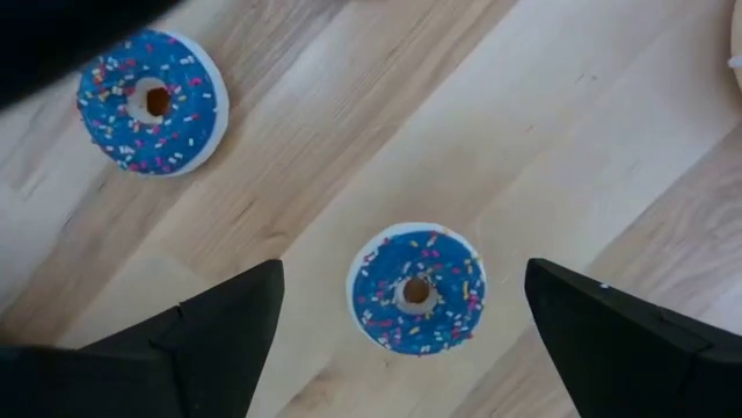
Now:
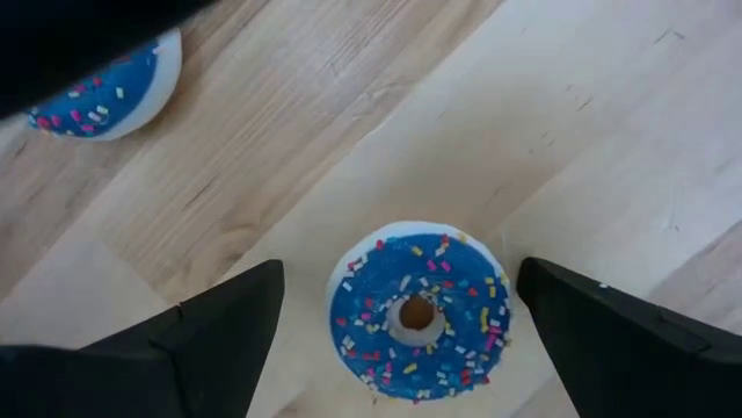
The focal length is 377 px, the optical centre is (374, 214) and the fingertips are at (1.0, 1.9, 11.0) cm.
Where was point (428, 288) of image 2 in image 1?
[424, 270]
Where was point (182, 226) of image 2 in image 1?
[230, 238]
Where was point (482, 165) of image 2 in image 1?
[458, 178]
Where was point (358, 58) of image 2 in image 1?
[361, 103]
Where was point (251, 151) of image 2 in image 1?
[281, 177]
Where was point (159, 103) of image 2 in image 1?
[214, 146]
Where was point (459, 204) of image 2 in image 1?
[443, 208]
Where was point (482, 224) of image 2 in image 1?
[461, 221]
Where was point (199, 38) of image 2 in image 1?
[241, 95]
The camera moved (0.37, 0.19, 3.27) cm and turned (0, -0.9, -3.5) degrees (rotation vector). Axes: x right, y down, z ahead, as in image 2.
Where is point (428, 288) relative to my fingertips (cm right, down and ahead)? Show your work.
Match in image 1: (424, 270)
Lens distortion: small
Corrected for the turn = (424, 270) rotated by (0, 0.9, 3.5) degrees = (427, 273)
Disparity in y = 273 - 288 = -15 px
Pixels from centre = 273 - 214 = 59 px
Depth = (focal length * move down - pixels from centre * move ahead) / disparity = (377 * 0.19 - 59 * 3.27) / (-15) = (71.63 - 192.93) / (-15) = -121.3 / (-15) = 8.1 cm
Right of the camera = (x - centre x) * depth / focal length = (428 - 374) * 8.1 / 377 = 1.2 cm
Down from the camera = (y - centre y) * depth / focal length = (288 - 214) * 8.1 / 377 = 1.6 cm
Offset = (right, down, depth) - fingertips = (1.2, 1.6, 8.1) - (1.0, 1.9, 11.0) = (0.2, -0.3, -2.9) cm
Would the fingertips close on that exact spot? maybe
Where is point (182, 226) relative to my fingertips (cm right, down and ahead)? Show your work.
Match in image 1: (230, 238)
Lens distortion: small
Corrected for the turn = (230, 238) rotated by (0, 0.9, 3.5) degrees = (236, 229)
Disparity in x = 236 - 182 = 54 px
Pixels from centre = 236 - 374 = -138 px
Depth = (focal length * move right - pixels from centre * move ahead) / disparity = (377 * 0.37 - (-138) * 3.27) / 54 = (139.49 - (-451.26)) / 54 = 590.75 / 54 = 10.9 cm
Right of the camera = (x - centre x) * depth / focal length = (182 - 374) * 10.9 / 377 = -5.6 cm
Down from the camera = (y - centre y) * depth / focal length = (226 - 214) * 10.9 / 377 = 0.3 cm
Offset = (right, down, depth) - fingertips = (-5.6, 0.3, 10.9) - (1.0, 1.9, 11.0) = (-6.6, -1.6, -0.1) cm
Would the fingertips close on that exact spot? no
